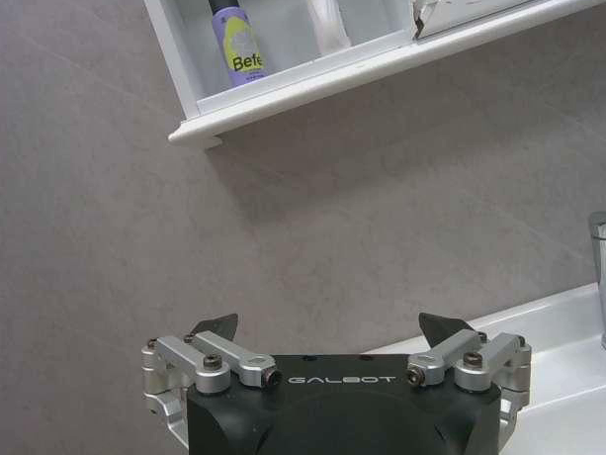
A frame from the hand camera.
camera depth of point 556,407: 347 mm.
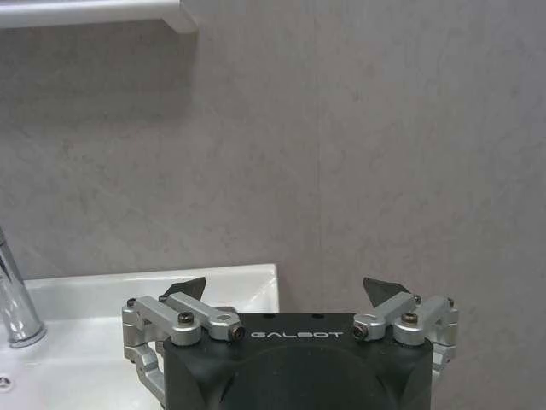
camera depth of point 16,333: 508 mm.
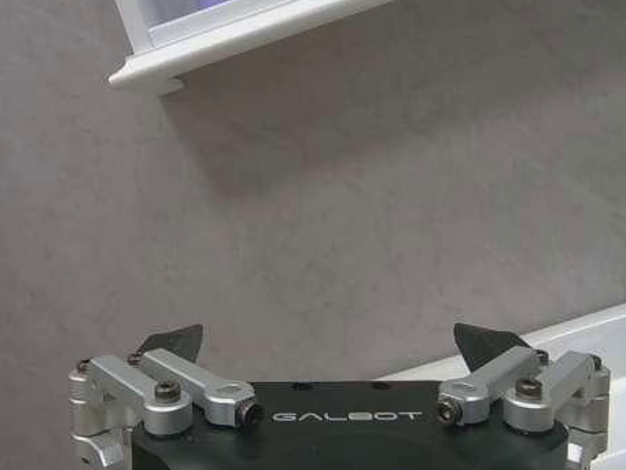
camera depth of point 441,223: 423 mm.
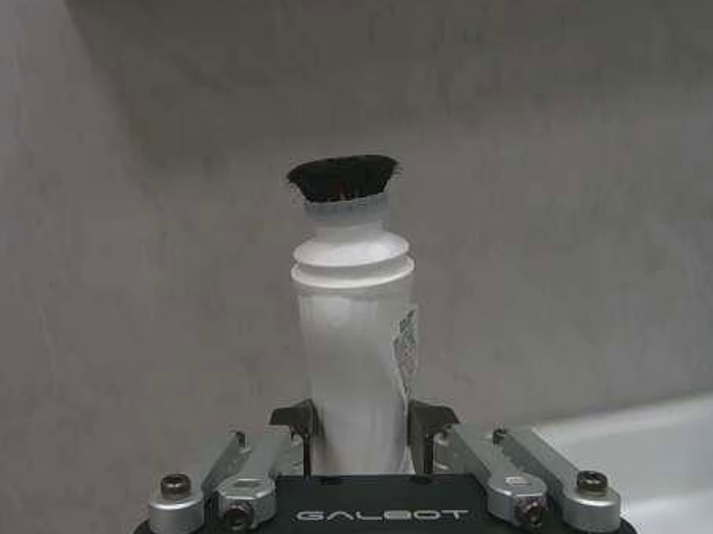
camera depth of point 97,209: 435 mm.
